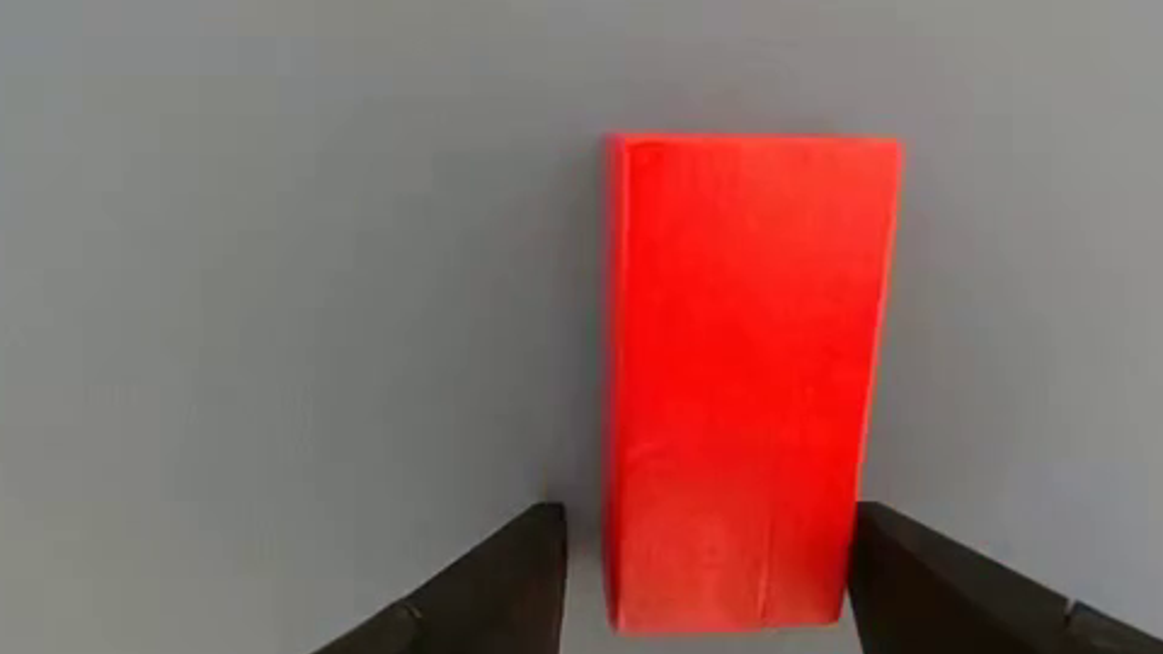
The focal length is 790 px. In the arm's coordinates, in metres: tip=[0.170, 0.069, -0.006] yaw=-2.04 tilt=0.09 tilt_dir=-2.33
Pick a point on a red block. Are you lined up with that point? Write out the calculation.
Red block: pixel (752, 214)
Going straight down, the gripper lands at: (702, 532)
Gap right in the image ~ 0.002 m
Gap up in the image ~ 0.045 m
Image right, in the arm's axes = (cos(yaw), sin(yaw)) = (cos(-2.04), sin(-2.04)) = (-0.452, -0.892)
Image up, in the arm's axes = (-sin(yaw), cos(yaw)) = (0.892, -0.452)
Move = gap right * image right + gap up * image up = 0.002 * (-0.452, -0.892) + 0.045 * (0.892, -0.452) = (0.039, -0.022) m
Target = tip + move = (0.170, 0.069) + (0.039, -0.022) = (0.209, 0.047) m
Length of the move = sqrt(0.039**2 + (-0.022)**2) = 0.045 m
Lined up (within 0.02 m)? 0.045 >= 0.02, so no
